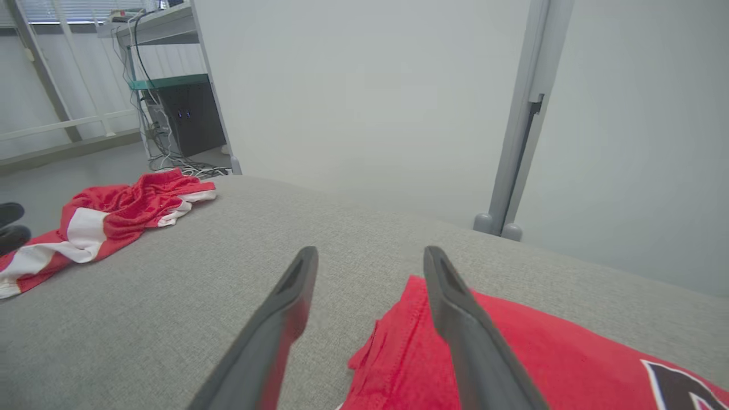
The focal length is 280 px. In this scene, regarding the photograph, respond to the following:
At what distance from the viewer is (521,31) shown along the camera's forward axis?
18.22 inches

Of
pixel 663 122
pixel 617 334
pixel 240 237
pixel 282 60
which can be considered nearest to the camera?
pixel 617 334

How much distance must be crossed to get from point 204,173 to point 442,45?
4.837 feet

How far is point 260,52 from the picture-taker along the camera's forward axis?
79.5 cm

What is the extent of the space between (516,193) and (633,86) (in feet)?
0.792

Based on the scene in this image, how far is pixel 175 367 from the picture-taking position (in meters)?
0.197

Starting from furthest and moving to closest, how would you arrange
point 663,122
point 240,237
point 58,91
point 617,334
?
point 58,91 > point 663,122 > point 240,237 > point 617,334

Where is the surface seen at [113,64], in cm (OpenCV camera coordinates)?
(-196.5, -128.7, 210.8)

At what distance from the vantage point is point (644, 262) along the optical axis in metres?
0.487

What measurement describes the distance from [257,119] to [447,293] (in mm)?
1004

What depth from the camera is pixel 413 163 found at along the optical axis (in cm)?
68.5

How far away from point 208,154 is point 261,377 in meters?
2.312

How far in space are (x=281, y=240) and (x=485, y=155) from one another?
1.522 feet

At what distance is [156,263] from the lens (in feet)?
0.998

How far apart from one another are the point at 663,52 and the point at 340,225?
20.35 inches

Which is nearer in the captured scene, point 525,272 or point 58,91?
point 525,272

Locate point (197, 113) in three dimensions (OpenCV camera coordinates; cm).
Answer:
(-114.5, -79.2, 191.1)

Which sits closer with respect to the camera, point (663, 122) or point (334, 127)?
point (663, 122)

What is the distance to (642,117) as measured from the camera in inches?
16.19

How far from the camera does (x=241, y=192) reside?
483 millimetres

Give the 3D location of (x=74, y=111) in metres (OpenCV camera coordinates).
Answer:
(-2.189, -0.882, 2.017)

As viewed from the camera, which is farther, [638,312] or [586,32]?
[586,32]

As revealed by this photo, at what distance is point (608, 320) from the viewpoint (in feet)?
0.733
